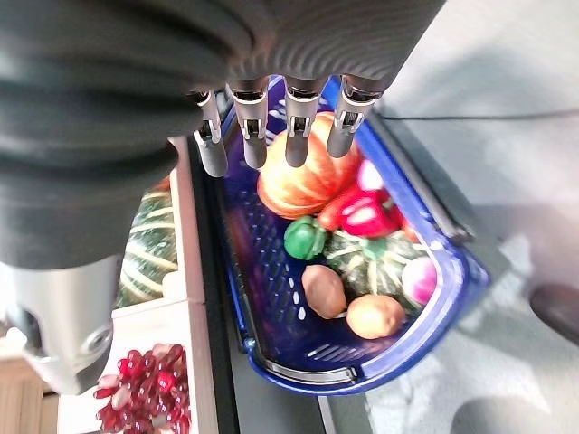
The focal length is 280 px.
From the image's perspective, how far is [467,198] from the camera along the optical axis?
2.012 ft

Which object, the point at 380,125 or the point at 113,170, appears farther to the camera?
the point at 380,125

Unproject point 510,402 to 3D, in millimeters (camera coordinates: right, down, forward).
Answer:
(437, 317, 541)

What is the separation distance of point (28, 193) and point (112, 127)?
17 mm

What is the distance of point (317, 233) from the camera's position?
561 millimetres

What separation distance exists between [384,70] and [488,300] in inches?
25.52

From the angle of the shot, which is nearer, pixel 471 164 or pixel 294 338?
pixel 294 338

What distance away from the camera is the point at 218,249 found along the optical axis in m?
0.50

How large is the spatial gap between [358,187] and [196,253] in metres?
0.31

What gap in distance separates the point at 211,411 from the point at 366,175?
1.389ft

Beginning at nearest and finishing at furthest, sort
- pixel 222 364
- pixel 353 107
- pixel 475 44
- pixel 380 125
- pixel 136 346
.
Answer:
pixel 353 107, pixel 380 125, pixel 222 364, pixel 136 346, pixel 475 44

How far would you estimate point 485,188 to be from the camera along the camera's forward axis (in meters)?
0.59

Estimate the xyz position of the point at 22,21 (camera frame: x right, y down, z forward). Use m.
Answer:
(-0.033, -0.027, 0.038)

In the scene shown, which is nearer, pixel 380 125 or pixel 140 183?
pixel 140 183

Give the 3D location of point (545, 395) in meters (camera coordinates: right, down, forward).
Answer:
(0.478, 0.289, 0.510)

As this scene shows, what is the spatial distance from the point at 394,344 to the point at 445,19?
77.2 centimetres

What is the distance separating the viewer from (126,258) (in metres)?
0.45

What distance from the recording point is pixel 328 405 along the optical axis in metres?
0.76

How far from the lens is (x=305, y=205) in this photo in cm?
54.7

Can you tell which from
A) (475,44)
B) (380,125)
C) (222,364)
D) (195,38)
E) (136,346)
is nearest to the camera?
(195,38)

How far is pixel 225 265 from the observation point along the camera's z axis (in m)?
0.49

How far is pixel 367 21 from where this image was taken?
6.6cm

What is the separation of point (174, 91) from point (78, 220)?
0.099 ft
